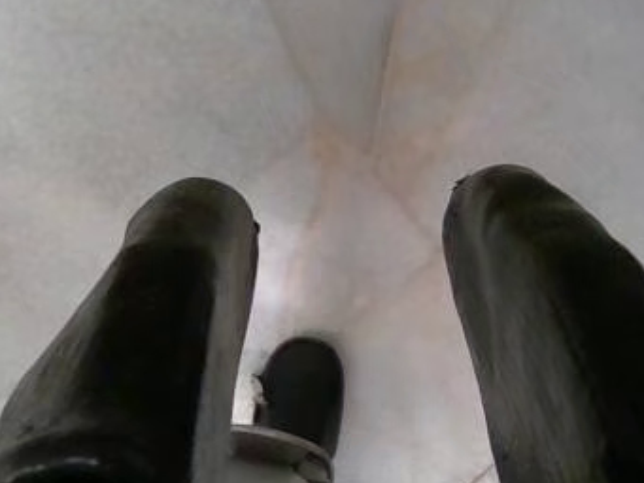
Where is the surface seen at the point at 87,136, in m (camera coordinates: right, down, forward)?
(-0.201, -0.089, 0.641)

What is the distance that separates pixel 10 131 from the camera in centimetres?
64.0

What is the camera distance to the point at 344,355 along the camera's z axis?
63.7 cm

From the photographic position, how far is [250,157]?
0.641 m

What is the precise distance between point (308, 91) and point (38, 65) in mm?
231

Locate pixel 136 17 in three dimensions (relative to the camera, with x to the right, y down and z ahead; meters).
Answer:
(-0.158, -0.190, 0.642)

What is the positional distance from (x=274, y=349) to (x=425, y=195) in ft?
0.603

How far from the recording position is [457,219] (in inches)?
3.91

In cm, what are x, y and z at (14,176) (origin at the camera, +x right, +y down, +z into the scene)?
(-26.4, -5.6, 64.0)

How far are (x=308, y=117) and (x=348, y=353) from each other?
0.666 ft

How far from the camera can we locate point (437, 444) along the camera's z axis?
2.085ft

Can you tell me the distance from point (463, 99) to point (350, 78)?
0.321 feet

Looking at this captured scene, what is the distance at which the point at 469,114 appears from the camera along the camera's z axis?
644mm

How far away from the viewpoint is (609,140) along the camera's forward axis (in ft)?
2.125

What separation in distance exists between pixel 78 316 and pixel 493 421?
0.049m

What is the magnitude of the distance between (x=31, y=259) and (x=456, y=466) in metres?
0.404

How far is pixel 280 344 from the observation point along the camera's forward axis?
2.090 feet

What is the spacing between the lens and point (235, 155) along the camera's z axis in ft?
2.103
